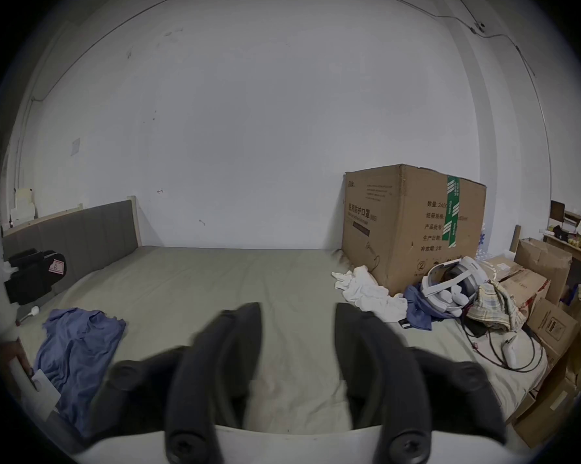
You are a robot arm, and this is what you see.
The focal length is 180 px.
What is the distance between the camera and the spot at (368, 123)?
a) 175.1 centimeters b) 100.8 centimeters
b)
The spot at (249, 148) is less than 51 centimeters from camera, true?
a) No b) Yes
a)
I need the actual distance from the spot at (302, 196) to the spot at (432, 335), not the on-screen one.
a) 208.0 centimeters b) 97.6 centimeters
b)
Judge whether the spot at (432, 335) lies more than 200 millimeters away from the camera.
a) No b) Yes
b)
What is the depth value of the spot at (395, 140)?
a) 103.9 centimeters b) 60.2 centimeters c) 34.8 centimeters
a)
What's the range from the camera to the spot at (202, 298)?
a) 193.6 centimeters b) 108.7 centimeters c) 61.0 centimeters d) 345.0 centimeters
c)
